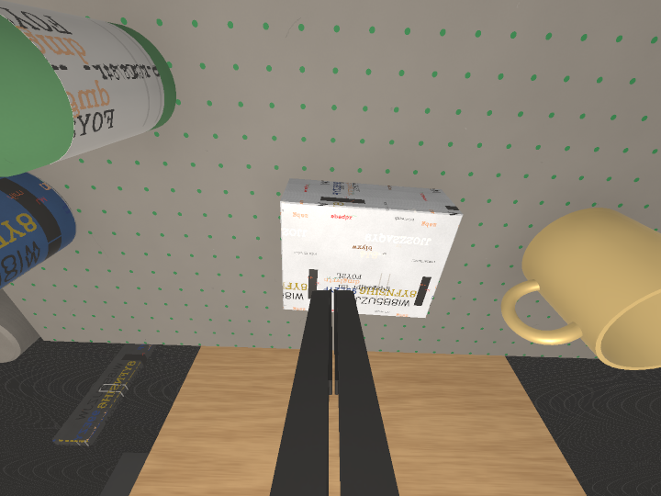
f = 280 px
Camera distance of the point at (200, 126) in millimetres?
190
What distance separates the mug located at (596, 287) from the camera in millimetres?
178
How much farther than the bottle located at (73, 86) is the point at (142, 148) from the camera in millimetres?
90
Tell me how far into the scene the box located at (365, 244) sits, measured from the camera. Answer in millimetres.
187
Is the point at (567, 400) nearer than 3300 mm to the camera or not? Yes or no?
Yes
